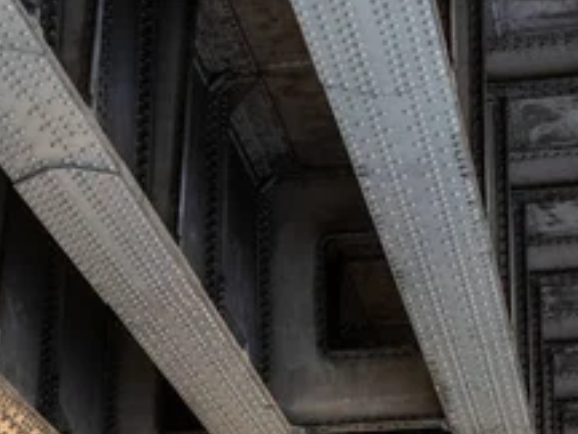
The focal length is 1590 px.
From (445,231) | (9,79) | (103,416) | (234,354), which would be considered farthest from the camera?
(103,416)

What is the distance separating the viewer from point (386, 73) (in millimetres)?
7116

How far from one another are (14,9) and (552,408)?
10.8 meters

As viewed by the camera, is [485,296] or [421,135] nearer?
[421,135]

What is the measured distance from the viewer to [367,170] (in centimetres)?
796

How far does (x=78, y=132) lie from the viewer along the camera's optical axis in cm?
754

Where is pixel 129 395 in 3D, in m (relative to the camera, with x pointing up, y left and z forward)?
(-1.38, 1.24, 12.50)

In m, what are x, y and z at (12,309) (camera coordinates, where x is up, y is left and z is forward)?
(-0.61, 1.83, 10.53)

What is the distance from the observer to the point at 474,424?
37.7 feet

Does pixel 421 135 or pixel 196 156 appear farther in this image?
pixel 196 156

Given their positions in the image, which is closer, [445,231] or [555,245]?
[445,231]

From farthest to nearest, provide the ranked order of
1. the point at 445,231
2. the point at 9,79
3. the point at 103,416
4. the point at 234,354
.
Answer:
the point at 103,416 → the point at 234,354 → the point at 445,231 → the point at 9,79

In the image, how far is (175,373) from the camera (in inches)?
410

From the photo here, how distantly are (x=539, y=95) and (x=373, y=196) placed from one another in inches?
117

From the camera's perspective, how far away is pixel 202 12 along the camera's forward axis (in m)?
9.66

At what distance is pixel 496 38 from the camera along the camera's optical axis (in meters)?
10.4

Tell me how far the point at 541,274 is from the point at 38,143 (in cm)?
701

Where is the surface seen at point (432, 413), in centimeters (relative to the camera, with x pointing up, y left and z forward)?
(-138, -100, 1145)

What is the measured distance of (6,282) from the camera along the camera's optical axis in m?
10.4

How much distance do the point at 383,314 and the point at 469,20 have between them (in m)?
4.81

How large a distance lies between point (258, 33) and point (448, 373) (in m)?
2.56

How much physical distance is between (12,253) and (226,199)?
1533 mm

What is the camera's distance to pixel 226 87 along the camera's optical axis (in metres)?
10.5
